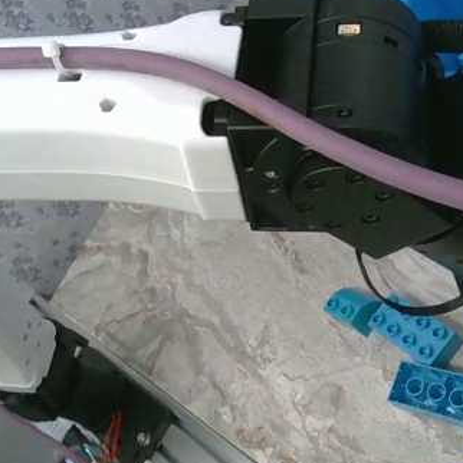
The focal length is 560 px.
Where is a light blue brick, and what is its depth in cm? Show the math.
Position in the image: (455, 397)
Edge pixels: (437, 417), (449, 371)
Span in the image = sqrt((449 - 437)^2 + (417 - 371)^2) = 48 px
Real span ≈ 3.2 cm
Depth = focal length * real span / span in the image = 560 * 3.2 / 48 = 37.3 cm
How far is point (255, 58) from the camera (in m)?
0.19
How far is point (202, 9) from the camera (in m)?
0.90
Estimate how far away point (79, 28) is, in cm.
78.9
